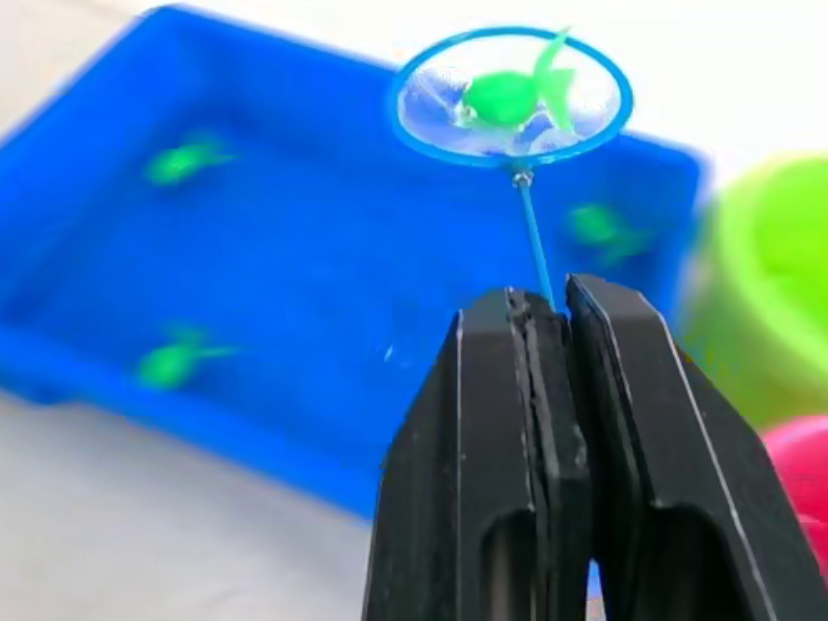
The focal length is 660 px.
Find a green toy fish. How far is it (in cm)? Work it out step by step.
Position in the image: (501, 99)
Edges: (475, 77), (572, 80)
Size in the image = √((572 - 475)² + (80 - 77)²) = 97 px
Physical size ≈ 3.2 cm
Depth = focal length × physical size / size in the image = 660 × 3.2 / 97 = 21.8 cm
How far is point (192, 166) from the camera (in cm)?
34.0
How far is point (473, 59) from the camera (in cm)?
22.6
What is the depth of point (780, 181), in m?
0.259
